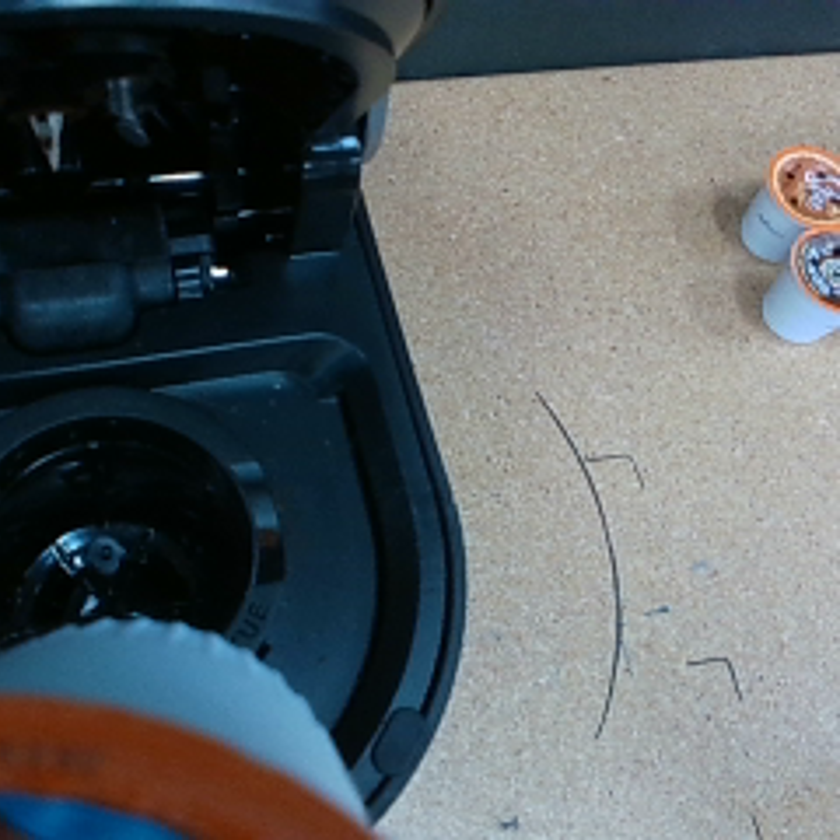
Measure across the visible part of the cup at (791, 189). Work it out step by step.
Physical size ≈ 4.9 cm
Edges: (791, 148), (791, 243)
Apparent size = 243 - 148 = 95 px
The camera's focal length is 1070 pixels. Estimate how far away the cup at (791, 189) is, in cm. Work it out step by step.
Depth = focal length × physical size / apparent size = 1070 × 4.9 / 95 = 55.2 cm
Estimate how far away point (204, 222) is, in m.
0.20
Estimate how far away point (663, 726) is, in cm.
45.2
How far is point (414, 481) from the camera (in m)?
0.19
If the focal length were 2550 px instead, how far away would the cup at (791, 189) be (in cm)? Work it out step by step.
Depth = focal length × physical size / apparent size = 2550 × 4.9 / 95 = 131.5 cm
